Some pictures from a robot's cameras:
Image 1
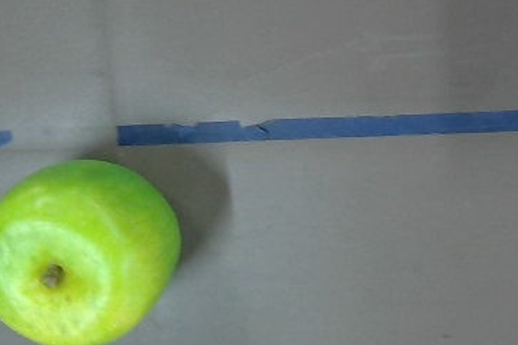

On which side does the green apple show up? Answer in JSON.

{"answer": "left"}

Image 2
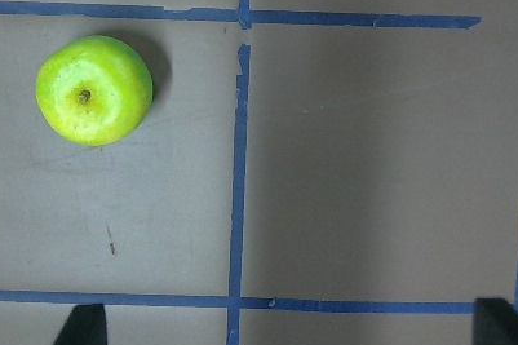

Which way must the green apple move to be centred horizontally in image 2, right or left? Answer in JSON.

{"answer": "right"}

